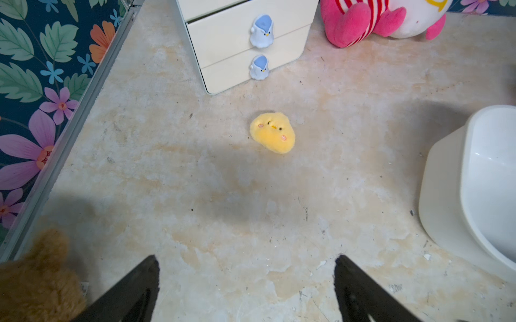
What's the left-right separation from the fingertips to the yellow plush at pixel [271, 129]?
Right: 1.0 in

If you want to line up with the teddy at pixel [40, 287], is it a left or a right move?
Left

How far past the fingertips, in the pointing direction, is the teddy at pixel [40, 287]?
About 1.4 in

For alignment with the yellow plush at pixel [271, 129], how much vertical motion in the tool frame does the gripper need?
Up: 0.6 in

